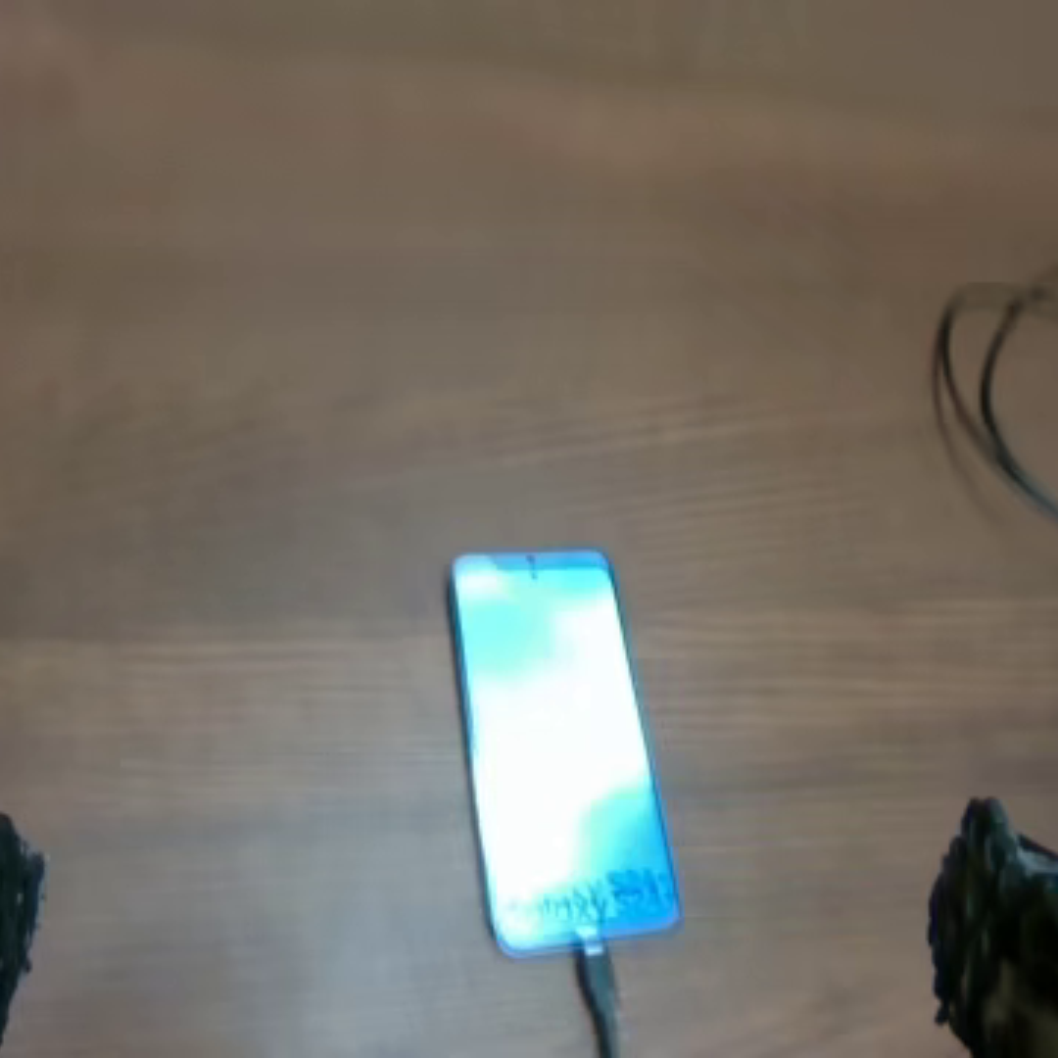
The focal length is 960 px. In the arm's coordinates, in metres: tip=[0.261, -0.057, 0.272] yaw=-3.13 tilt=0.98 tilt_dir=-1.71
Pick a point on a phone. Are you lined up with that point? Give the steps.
Phone: at (565, 792)
Spot straight below the gripper: (311, 1001)
Offset right in the image ~ 0.092 m
Offset up in the image ~ 0.078 m
Image right, in the arm's axes = (cos(yaw), sin(yaw)) = (cos(-3.13), sin(-3.13)) = (-1.000, -0.012)
Image up, in the arm's axes = (-sin(yaw), cos(yaw)) = (0.012, -1.000)
Move = offset right * image right + offset up * image up = 0.092 * (-1.000, -0.012) + 0.078 * (0.012, -1.000) = (-0.091, -0.079) m
Target = tip + move = (0.261, -0.057) + (-0.091, -0.079) = (0.170, -0.136) m
Length of the move = sqrt((-0.091)**2 + (-0.079)**2) = 0.121 m
Lined up (within 0.02 m)? 0.121 >= 0.02, so no
